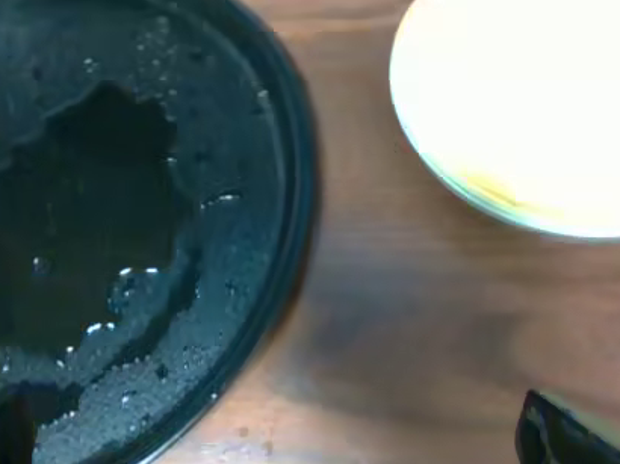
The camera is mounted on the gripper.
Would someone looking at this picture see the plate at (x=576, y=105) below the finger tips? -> No.
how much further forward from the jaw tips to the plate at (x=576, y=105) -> Along the tool axis, the plate at (x=576, y=105) sits beyond the tool tip by 0.204 meters.
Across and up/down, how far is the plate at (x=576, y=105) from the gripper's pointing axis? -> The alignment correction needed for the plate at (x=576, y=105) in the gripper frame is 0.166 meters to the right and 0.035 meters up.
